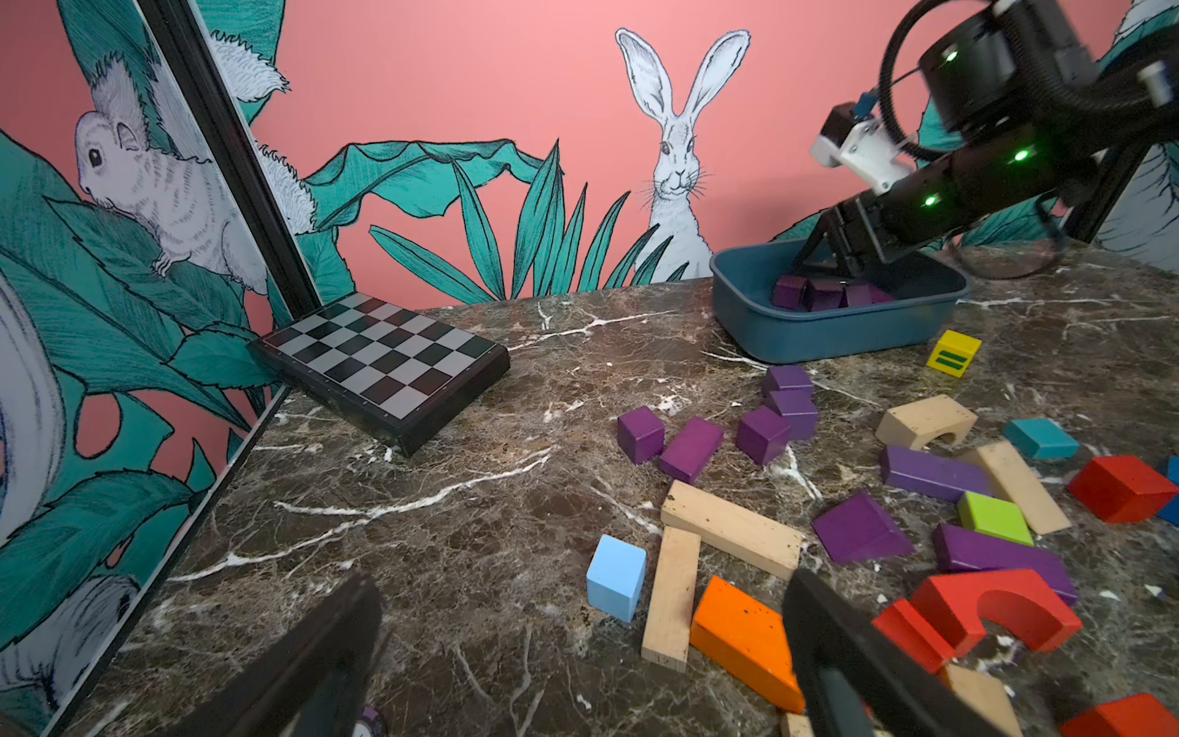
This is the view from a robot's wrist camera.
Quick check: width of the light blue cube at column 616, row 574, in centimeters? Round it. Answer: That'd be about 3 cm.
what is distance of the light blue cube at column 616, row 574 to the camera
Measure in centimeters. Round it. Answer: Around 24 cm.
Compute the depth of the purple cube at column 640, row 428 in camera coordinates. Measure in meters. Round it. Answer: I'd estimate 0.34 m.
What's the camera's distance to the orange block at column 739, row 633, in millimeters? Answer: The depth is 216 mm.
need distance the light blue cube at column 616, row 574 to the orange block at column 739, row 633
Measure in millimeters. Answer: approx 70 mm
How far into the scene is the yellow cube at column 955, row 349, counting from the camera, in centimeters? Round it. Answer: About 40 cm.
